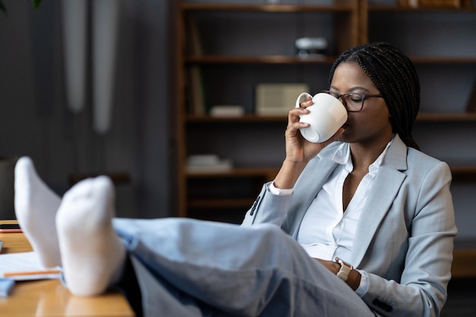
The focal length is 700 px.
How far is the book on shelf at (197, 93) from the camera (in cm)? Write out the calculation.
Opposite edges: (195, 65), (199, 115)
Real size ≈ 27.8 cm
Apparent size = sqrt((199 - 195)^2 + (115 - 65)^2) = 50 px
Depth = focal length * real size / apparent size = 700 * 27.8 / 50 = 389.2 cm
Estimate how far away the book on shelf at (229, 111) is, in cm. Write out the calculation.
Opposite edges: (209, 111), (244, 111)
Real size ≈ 19.3 cm
Apparent size = 244 - 209 = 35 px
Depth = focal length * real size / apparent size = 700 * 19.3 / 35 = 386.0 cm
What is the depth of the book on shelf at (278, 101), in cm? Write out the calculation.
Opposite edges: (255, 90), (308, 90)
Real size ≈ 30.2 cm
Apparent size = 308 - 255 = 53 px
Depth = focal length * real size / apparent size = 700 * 30.2 / 53 = 398.9 cm
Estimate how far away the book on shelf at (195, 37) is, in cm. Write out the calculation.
Opposite edges: (191, 14), (197, 55)
Real size ≈ 22.9 cm
Apparent size = sqrt((197 - 191)^2 + (55 - 14)^2) = 41 px
Depth = focal length * real size / apparent size = 700 * 22.9 / 41 = 391.0 cm
